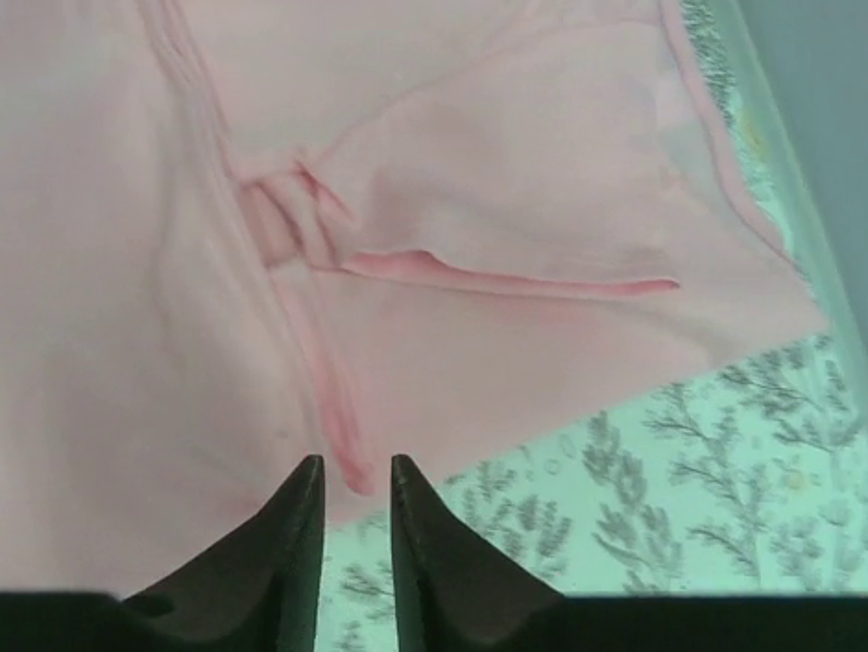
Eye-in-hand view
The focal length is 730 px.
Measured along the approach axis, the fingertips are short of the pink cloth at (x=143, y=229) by 0.140 meters.
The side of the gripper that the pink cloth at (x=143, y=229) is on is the left.
